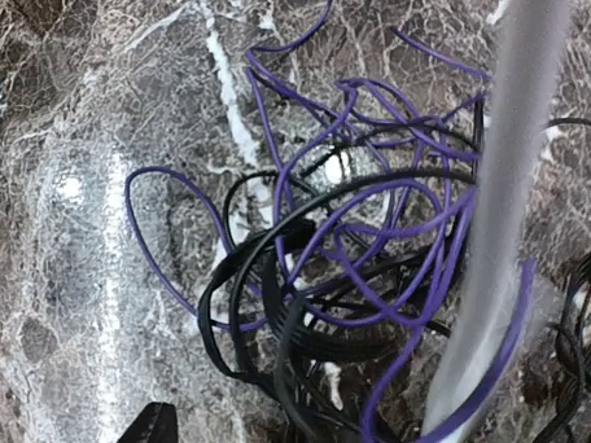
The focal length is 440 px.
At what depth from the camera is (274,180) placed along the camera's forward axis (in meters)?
0.156

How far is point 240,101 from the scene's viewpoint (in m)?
0.166

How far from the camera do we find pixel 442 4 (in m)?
0.179

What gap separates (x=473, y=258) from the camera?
14.1 cm

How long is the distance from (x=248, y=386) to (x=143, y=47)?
0.478 ft

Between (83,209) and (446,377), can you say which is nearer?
(446,377)

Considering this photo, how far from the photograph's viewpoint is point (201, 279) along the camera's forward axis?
14.7 cm

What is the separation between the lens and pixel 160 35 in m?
0.178

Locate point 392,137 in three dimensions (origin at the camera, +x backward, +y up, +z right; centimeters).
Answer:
(-15.9, 3.0, 3.6)

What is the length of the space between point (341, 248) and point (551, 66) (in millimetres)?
128

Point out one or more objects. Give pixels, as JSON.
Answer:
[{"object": "purple cable", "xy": [283, 144]}, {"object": "black cables", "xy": [268, 330]}]

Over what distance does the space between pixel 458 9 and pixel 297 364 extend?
0.539ft

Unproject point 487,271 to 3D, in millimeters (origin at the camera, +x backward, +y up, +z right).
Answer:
(-139, -17, 64)

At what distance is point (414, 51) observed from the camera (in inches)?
6.74

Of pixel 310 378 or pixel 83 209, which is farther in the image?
pixel 83 209

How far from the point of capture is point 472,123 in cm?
16.0

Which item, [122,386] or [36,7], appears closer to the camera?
[122,386]

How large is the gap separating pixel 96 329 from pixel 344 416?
0.289 ft
